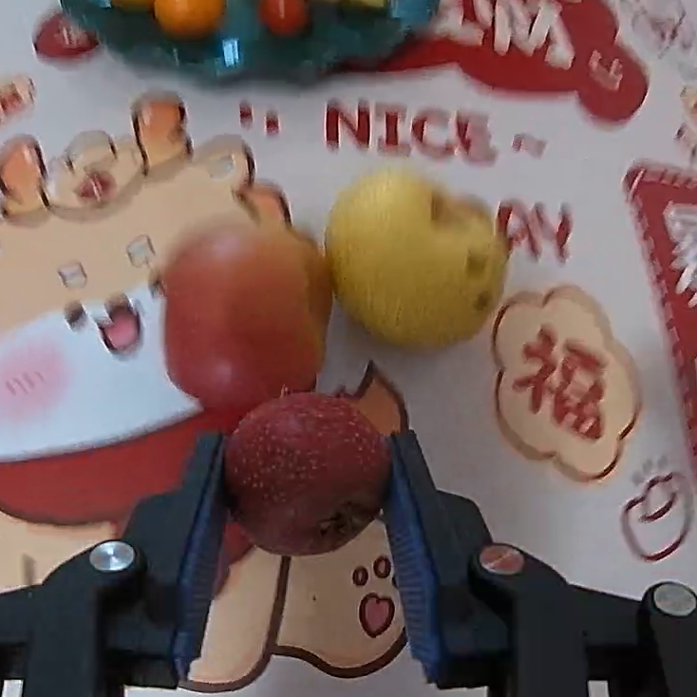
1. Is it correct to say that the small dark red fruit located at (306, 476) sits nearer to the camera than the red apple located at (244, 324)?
Yes
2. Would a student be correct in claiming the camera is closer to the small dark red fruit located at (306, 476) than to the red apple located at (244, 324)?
Yes
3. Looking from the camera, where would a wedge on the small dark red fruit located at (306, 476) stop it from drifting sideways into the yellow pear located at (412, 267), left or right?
Right
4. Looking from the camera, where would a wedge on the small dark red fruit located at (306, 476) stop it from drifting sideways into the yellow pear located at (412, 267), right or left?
Right
